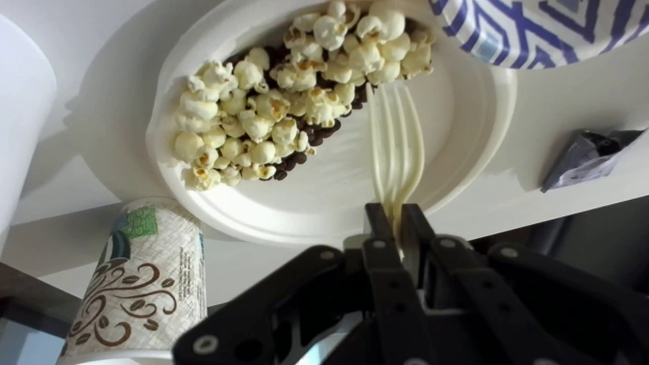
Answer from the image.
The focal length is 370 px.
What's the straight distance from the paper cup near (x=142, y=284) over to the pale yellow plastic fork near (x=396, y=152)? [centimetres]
Approximately 16.6 cm
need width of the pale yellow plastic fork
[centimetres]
Approximately 2.4 cm
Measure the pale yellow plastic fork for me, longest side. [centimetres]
Approximately 6.3 cm
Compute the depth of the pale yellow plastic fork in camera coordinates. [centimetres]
Approximately 17.5 cm
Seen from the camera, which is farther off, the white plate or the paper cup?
The white plate
